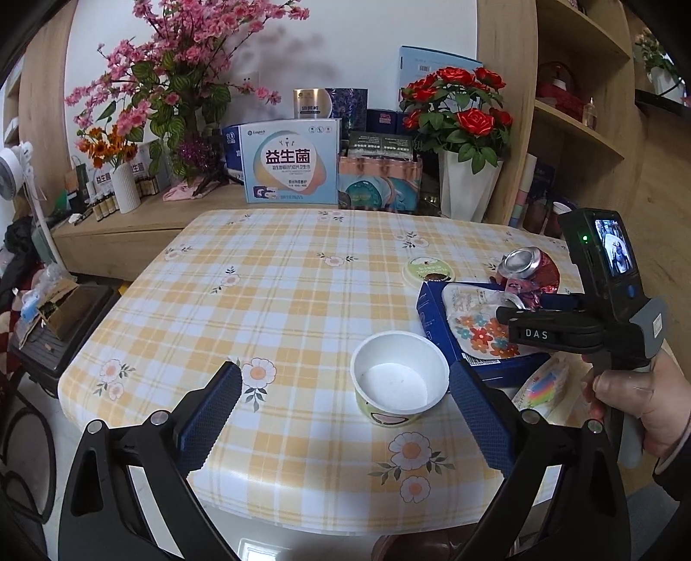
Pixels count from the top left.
Q: the depth at point (201,116) in m? Format: JSON
A: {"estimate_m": 0.769}
Q: the depth at the white paper cup seen at (400,380) in m? Format: JSON
A: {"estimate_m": 0.253}
Q: the depth at the rainbow-striped packet seen at (542,384) in m? Format: JSON
A: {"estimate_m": 0.205}
Q: the depth at point (565,364) in m? Format: JSON
A: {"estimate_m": 0.213}
Q: the depth at the checked tablecloth seen at (281,294) in m? Format: JSON
A: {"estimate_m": 0.366}
